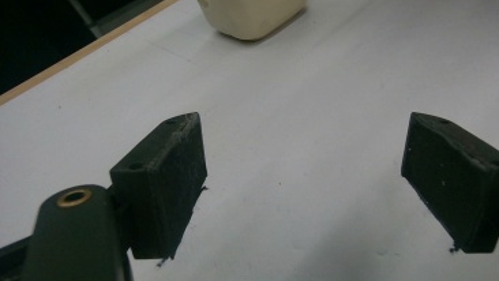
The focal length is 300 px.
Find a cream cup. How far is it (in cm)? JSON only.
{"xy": [251, 10], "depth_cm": 23.7}
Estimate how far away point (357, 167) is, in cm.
15.4
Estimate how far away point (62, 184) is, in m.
0.202
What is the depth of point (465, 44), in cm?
19.6
